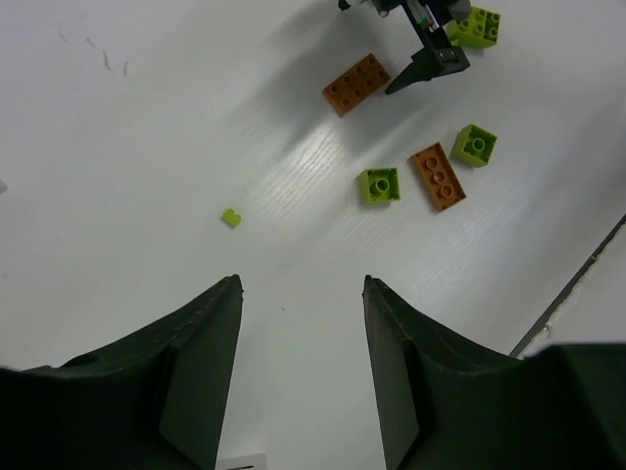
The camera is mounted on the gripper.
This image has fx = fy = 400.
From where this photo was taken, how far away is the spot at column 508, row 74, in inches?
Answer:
It's roughly 16.8 in from the lens.
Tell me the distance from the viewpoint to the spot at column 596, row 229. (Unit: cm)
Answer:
Close to 43.7 cm.
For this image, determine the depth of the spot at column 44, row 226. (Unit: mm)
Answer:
345 mm.
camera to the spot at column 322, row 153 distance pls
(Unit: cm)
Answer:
That's 38.8 cm.
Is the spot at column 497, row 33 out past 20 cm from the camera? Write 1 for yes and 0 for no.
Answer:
1
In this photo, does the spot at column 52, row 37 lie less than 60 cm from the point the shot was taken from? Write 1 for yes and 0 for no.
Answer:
1
